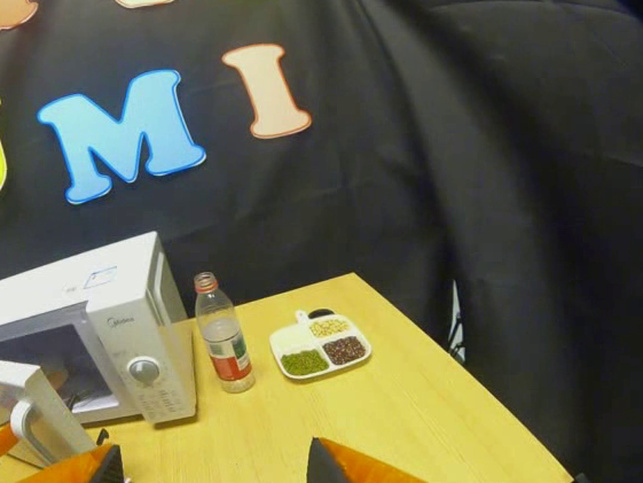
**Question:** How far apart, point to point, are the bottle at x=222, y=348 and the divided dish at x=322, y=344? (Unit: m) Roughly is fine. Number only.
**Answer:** 0.19

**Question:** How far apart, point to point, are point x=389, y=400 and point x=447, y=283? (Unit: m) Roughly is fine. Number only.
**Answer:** 0.55

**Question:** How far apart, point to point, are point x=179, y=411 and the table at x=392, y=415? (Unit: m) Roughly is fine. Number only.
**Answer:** 0.31

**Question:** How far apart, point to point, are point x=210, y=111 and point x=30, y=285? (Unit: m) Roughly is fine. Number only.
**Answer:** 0.52

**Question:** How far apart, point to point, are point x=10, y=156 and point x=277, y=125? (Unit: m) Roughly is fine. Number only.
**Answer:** 0.58

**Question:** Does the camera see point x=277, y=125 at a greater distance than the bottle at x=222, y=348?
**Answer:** yes

